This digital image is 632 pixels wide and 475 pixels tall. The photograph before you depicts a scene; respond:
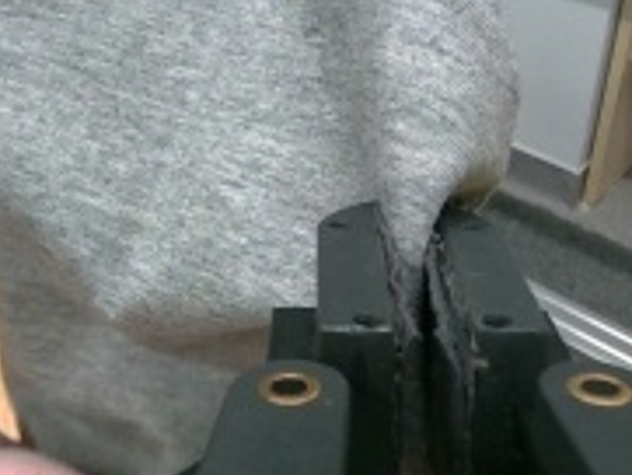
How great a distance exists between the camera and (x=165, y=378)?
154 millimetres

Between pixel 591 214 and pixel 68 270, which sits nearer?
pixel 68 270

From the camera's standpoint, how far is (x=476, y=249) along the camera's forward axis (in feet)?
0.309

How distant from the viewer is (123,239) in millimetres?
131

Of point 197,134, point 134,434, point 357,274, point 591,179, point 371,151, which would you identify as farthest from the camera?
point 591,179

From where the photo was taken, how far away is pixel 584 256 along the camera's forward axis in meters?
1.378

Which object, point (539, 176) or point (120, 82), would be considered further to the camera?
point (539, 176)

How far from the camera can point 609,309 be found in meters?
1.277

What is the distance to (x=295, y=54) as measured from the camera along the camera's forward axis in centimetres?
13.0

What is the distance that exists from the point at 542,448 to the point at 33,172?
0.343 ft

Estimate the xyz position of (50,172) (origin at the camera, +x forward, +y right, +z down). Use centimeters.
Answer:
(13.7, -4.7, -1.2)

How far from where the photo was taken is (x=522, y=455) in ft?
0.253

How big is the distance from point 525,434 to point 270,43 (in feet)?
0.276

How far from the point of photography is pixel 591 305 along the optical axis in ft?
4.213

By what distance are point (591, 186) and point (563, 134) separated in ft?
0.391

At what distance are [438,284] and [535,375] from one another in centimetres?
1.9

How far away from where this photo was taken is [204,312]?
0.123 m

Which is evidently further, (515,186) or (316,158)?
(515,186)

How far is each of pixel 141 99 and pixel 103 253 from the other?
0.029 m

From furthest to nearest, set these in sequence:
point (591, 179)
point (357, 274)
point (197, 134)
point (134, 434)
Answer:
point (591, 179), point (134, 434), point (197, 134), point (357, 274)

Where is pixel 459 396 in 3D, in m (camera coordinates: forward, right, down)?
(0.081, 0.015, 0.017)

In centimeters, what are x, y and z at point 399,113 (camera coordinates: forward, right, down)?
(10.6, 1.2, -1.7)

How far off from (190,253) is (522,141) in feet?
4.879
